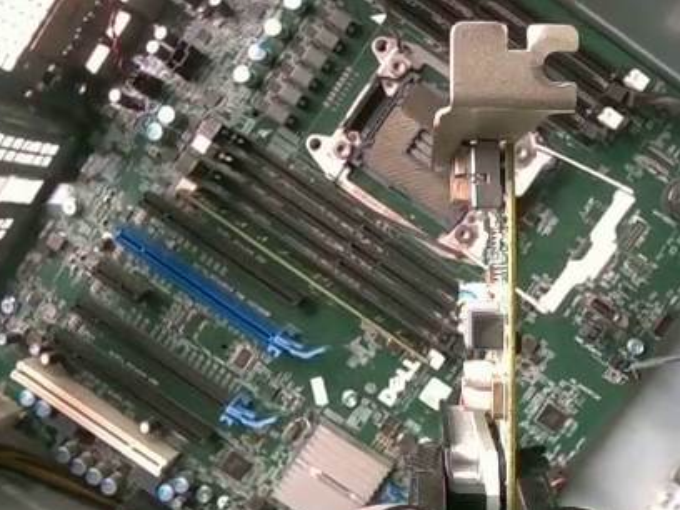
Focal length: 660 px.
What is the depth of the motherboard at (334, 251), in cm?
31.4
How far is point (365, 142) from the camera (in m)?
0.311
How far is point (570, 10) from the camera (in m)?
0.304
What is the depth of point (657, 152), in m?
0.312
